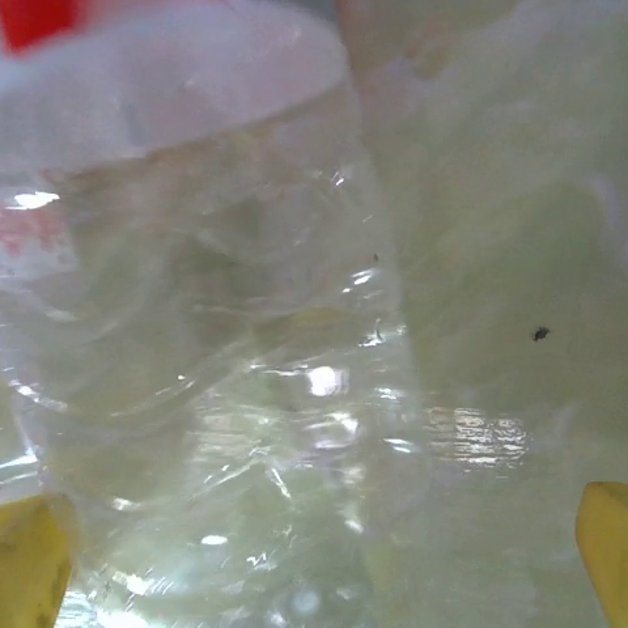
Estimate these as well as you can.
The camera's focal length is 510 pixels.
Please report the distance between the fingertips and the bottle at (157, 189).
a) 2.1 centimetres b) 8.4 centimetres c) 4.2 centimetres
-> b) 8.4 centimetres
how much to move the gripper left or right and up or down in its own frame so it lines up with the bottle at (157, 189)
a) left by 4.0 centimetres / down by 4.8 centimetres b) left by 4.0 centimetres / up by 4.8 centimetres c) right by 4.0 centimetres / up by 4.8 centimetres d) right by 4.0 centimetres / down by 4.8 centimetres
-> b) left by 4.0 centimetres / up by 4.8 centimetres
